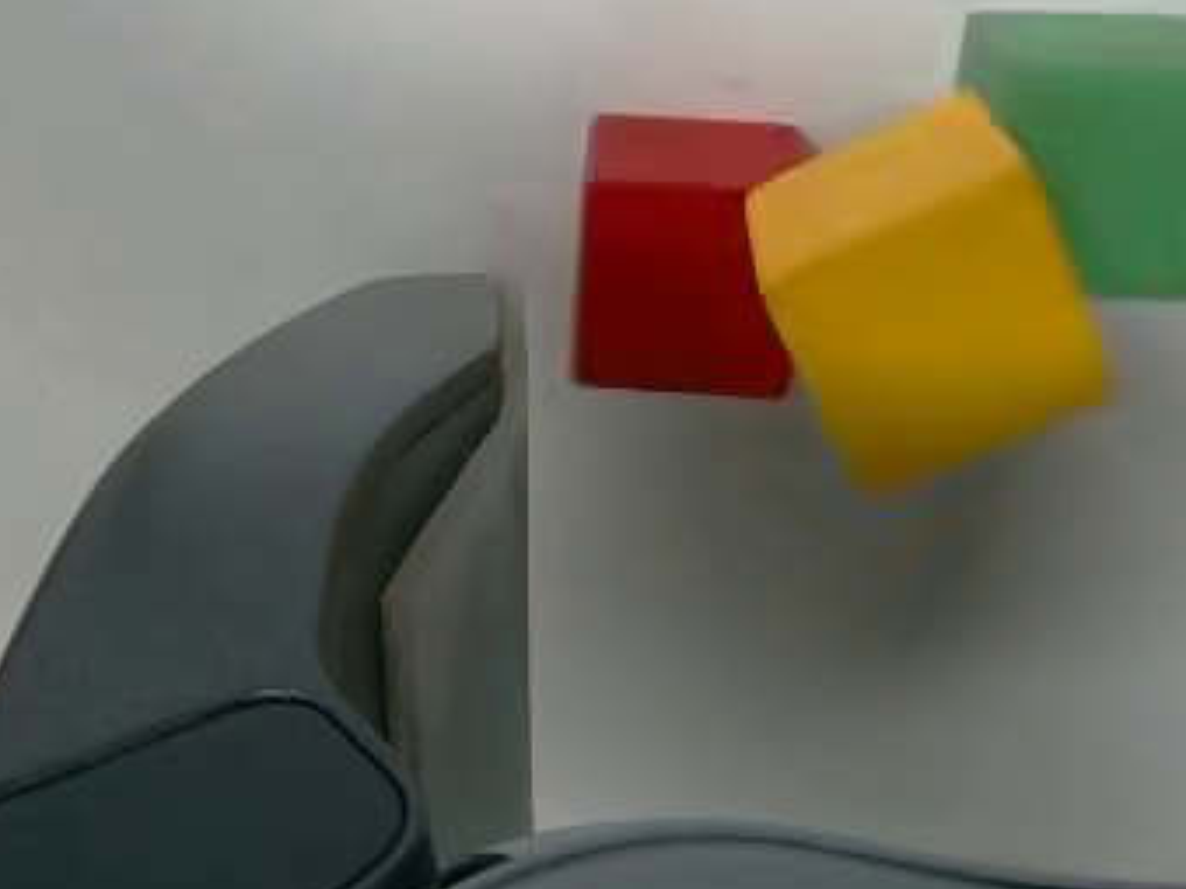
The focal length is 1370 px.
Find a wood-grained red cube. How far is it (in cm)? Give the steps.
Location: (669, 320)
Opposite edges: (681, 389), (702, 120)
Size in the image = √((702 − 681)² + (389 − 120)²) = 270 px
Physical size ≈ 5.0 cm
Depth = focal length × physical size ÷ size in the image = 1370 × 5.0 ÷ 270 = 25.4 cm
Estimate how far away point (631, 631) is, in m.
0.32
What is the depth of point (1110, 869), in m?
0.34
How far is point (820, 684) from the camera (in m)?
0.32
